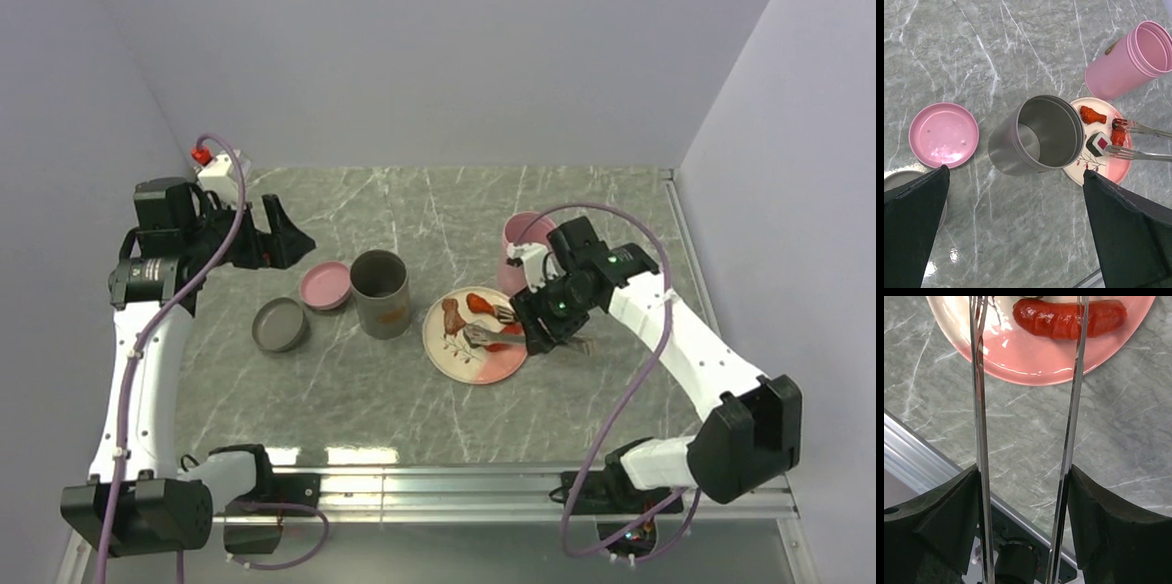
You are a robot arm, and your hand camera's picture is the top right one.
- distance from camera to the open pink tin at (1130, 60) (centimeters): 44.5
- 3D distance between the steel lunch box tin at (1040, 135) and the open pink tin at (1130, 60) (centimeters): 22.1
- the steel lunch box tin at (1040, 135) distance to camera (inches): 17.9
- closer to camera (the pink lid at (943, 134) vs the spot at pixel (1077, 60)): pink lid at (943, 134)
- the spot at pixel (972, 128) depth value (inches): 16.1
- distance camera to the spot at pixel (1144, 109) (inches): 24.5
